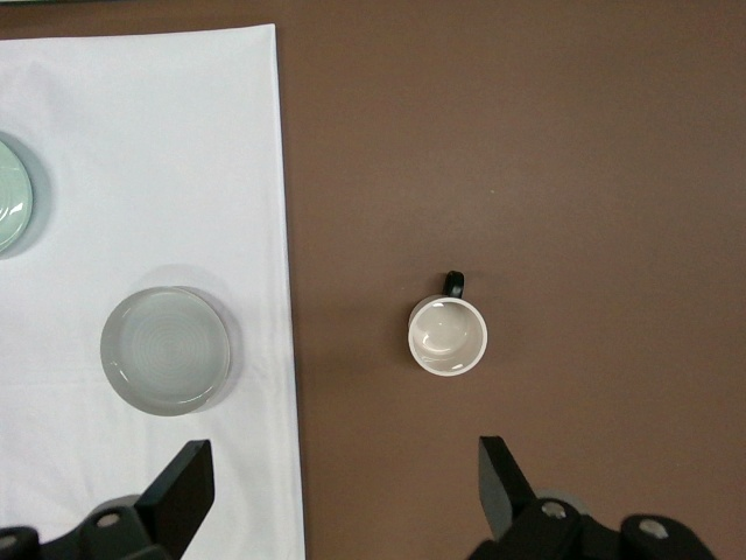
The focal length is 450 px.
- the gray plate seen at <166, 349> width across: 18.6 cm.
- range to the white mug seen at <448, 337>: 62.8 cm.
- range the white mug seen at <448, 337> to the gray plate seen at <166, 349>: 40.0 cm.
